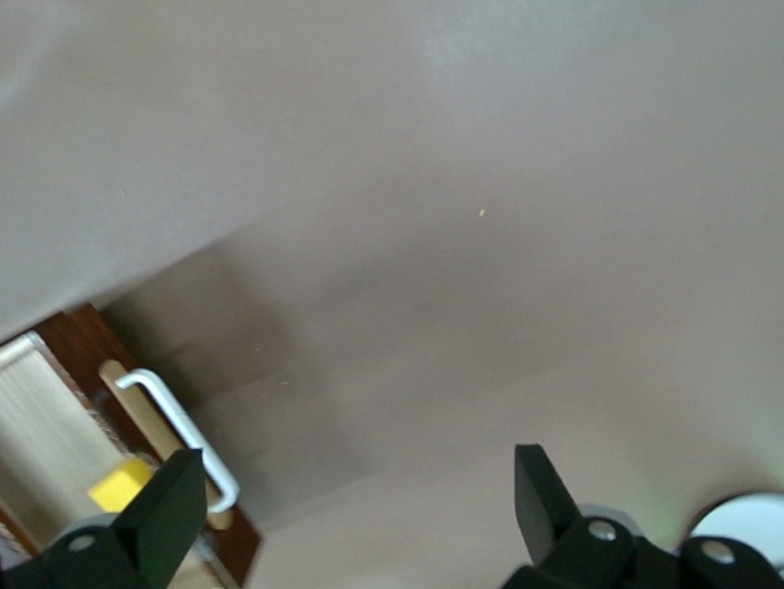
How far must the fingertips go to be at the handle at (182, 427)? A rough figure will do. Spell it out.
Four hundred five millimetres.
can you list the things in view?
a wooden drawer with a pale handle, a yellow block, black gripper fingers, a round white object and a grey surface.
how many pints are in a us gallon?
8 pints
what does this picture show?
it shows an open wooden drawer with a yellow block inside, seen past black gripper fingers above a plain greyish surface.
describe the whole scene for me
a plain greyish surface fills most of the view, with a few tiny specks on it. at the lower left there's an open drawer with a dark wood front, a pale curved handle and a yellow block inside. black gripper fingers reach in from the bottom, and part of a round white object shows at the lower right.
